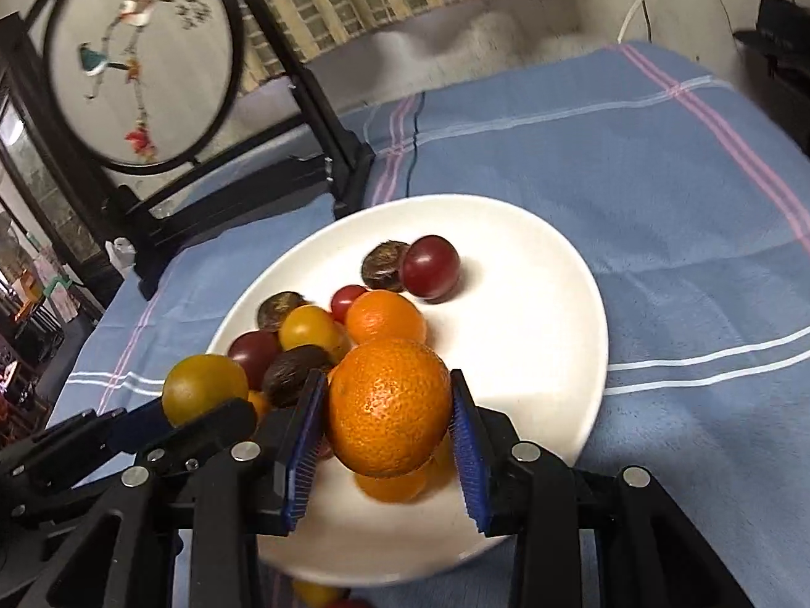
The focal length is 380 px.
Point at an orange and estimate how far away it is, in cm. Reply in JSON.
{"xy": [390, 388], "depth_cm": 9.7}
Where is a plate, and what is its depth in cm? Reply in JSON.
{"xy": [524, 327], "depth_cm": 19.9}
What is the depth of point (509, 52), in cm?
83.2
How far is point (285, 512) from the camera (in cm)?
6.4
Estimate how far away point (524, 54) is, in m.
0.824
